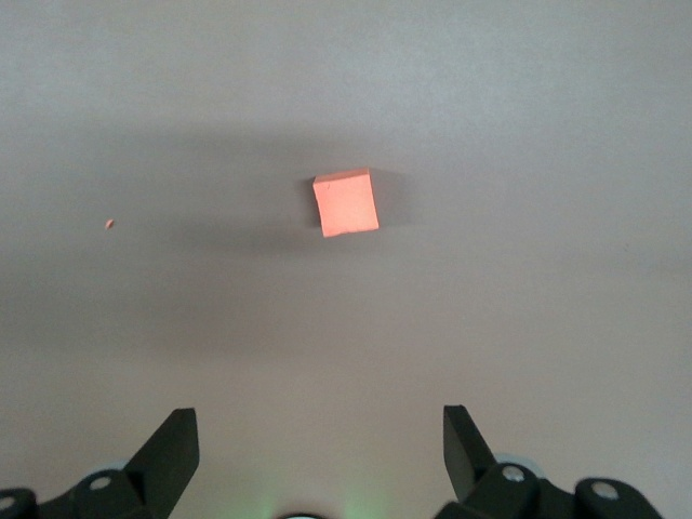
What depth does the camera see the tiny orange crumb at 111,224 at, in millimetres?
520
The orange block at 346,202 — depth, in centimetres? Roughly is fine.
46
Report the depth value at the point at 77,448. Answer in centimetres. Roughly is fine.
64
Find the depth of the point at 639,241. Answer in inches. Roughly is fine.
20
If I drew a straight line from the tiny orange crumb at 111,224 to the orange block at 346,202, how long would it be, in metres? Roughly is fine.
0.30
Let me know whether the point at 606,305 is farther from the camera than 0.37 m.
Yes.
